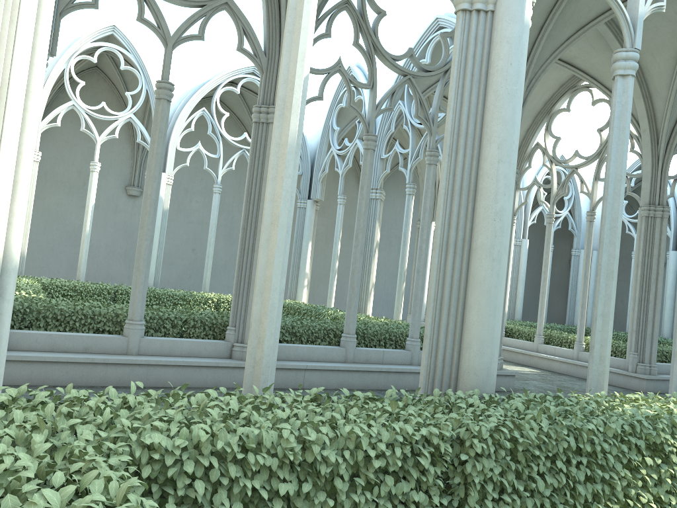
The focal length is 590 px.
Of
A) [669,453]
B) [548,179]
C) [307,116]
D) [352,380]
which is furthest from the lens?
[548,179]

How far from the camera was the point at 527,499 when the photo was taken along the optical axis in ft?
11.3

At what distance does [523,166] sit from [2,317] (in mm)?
15782

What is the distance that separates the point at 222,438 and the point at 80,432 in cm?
57

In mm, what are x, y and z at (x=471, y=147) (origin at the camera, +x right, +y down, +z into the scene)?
(1019, -815, 4506)

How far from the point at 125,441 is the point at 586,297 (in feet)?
45.7

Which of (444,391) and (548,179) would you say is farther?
(548,179)

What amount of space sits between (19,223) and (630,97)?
516 centimetres

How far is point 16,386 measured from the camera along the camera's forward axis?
680cm

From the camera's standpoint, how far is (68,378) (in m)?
7.14

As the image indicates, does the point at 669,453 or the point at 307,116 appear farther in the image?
the point at 307,116

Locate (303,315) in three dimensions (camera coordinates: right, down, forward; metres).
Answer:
(-0.91, 1.60, 15.33)

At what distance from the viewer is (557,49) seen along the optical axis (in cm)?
1085

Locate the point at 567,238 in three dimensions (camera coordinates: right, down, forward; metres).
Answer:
(11.74, -0.80, 30.06)

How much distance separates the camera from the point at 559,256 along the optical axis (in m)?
29.8

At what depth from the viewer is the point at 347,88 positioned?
9467 millimetres

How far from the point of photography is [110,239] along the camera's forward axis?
19.6 m

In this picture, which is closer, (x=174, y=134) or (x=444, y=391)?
(x=444, y=391)

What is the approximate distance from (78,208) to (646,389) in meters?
17.0

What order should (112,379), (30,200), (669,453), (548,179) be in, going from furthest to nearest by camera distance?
(548,179) > (30,200) > (112,379) > (669,453)

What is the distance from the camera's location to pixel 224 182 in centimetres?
2141

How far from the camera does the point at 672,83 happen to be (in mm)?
12365

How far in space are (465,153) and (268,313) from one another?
198cm
